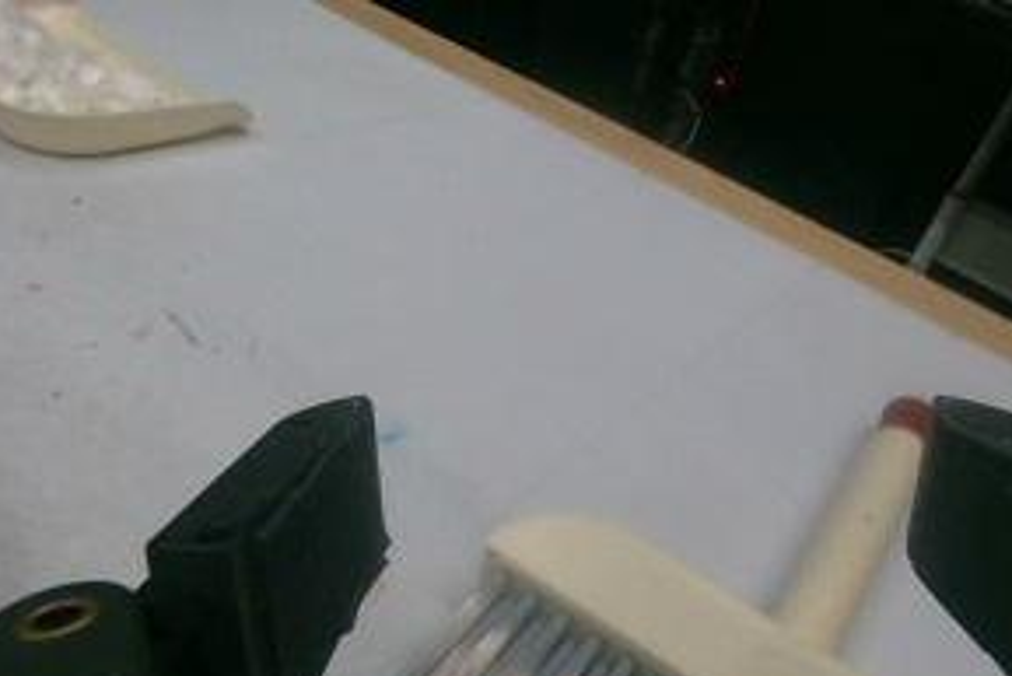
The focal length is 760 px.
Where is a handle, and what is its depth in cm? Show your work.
Position in the image: (814, 614)
Endpoints: (835, 506), (891, 535)
Apparent span = sqrt((891 - 835)**2 + (535 - 506)**2) = 63 px
Actual span ~ 1.9 cm
Distance = focal length * actual span / apparent span = 760 * 1.9 / 63 = 22.9 cm
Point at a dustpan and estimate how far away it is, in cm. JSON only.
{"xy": [120, 106], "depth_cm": 33.8}
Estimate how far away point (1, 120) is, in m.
0.319
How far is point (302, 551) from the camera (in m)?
0.075
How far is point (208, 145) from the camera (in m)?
0.363
